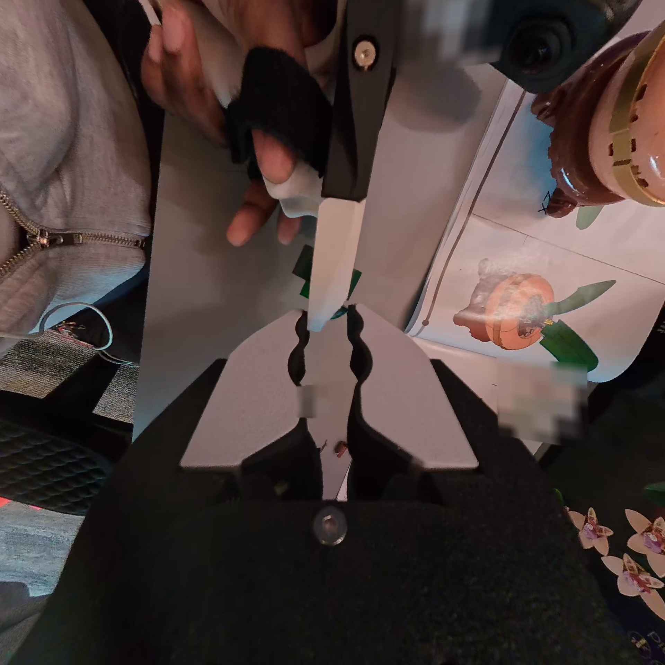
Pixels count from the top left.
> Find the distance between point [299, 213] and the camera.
The camera is 13.5 centimeters from point [299, 213].
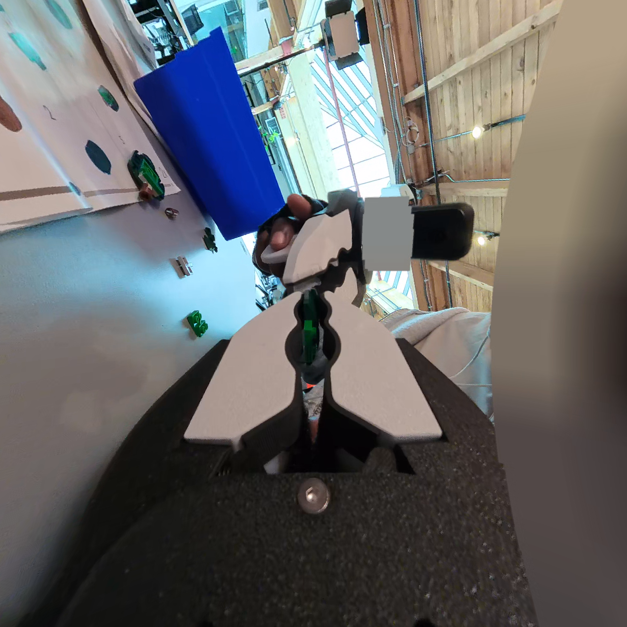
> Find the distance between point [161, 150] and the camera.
The camera is 29.7 centimeters from point [161, 150].
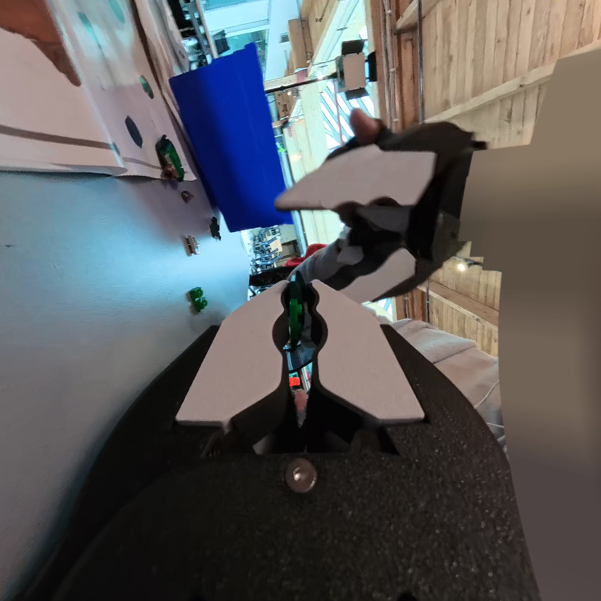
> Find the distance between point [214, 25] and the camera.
The camera is 443.2 centimeters from point [214, 25].
